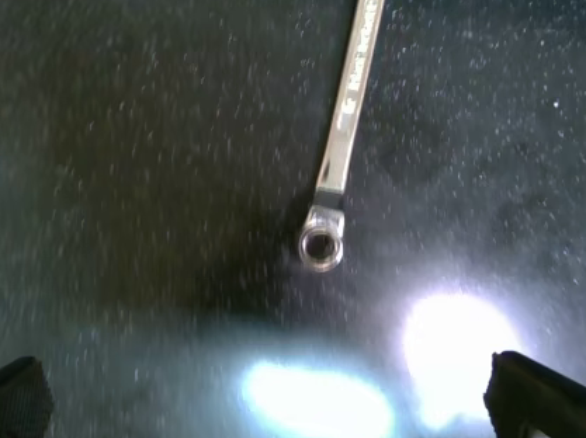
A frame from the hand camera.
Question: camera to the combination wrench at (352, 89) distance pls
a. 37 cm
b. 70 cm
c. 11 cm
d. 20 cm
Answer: d

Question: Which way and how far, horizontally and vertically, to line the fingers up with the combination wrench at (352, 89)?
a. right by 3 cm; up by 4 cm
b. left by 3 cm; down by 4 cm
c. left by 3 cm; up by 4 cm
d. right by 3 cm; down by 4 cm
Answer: a

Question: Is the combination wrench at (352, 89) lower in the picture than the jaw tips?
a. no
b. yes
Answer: a

